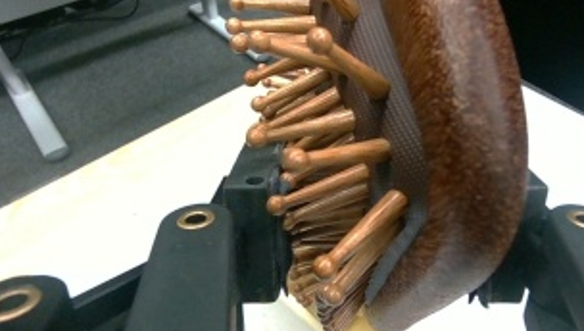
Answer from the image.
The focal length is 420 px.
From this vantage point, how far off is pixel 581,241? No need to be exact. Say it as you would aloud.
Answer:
sixty-six millimetres
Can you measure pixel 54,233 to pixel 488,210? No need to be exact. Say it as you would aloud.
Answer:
three hundred seventy-five millimetres
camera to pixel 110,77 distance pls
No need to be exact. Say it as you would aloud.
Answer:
one thousand five hundred eighty-six millimetres
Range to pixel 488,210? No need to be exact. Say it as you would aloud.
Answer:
sixty-one millimetres
